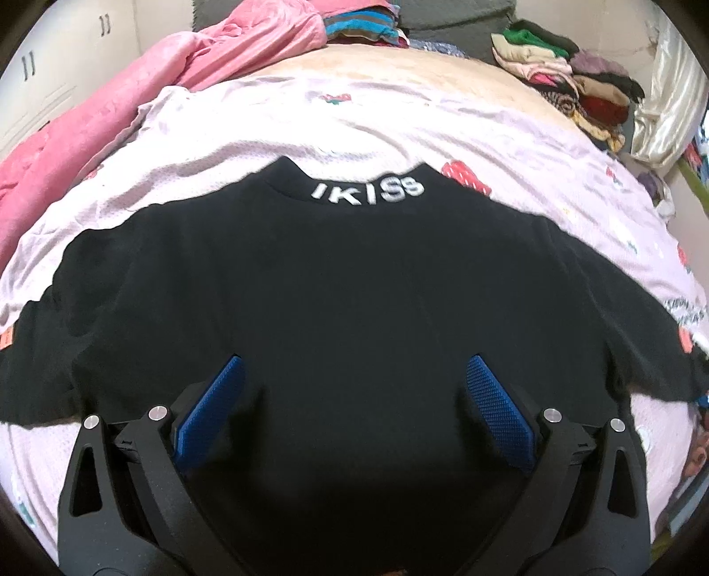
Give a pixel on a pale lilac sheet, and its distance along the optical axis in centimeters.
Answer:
(266, 128), 28.1 centimeters

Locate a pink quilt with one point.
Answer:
[146,88]

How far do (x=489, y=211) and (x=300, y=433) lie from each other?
21.4cm

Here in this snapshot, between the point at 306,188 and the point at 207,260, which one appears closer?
the point at 207,260

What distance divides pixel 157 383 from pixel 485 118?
55.3cm

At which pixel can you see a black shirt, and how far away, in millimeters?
[336, 274], 158 millimeters

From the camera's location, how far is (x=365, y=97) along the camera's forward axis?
0.389m

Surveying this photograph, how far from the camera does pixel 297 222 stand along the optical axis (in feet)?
0.593

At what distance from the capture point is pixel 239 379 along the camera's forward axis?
0.354ft

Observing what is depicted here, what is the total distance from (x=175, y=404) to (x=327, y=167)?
22.8cm

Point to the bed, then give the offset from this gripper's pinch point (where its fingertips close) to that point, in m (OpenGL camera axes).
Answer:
(443, 79), offset (0.264, 0.630, -0.478)

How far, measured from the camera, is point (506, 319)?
0.504 ft

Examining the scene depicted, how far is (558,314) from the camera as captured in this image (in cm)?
15.6

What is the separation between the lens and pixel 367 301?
149mm

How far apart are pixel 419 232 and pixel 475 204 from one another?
2.69 inches

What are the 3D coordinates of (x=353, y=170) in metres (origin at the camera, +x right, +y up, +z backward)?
(-0.001, 0.105, -0.242)

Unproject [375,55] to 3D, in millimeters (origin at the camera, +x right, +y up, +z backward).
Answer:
(85, 876, -783)

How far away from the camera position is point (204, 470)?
0.316 ft

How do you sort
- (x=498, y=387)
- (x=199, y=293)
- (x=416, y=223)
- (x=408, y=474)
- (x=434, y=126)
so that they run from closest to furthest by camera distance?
(x=498, y=387) < (x=408, y=474) < (x=199, y=293) < (x=416, y=223) < (x=434, y=126)

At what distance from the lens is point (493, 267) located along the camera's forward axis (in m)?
0.172

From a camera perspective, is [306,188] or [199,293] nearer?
[199,293]
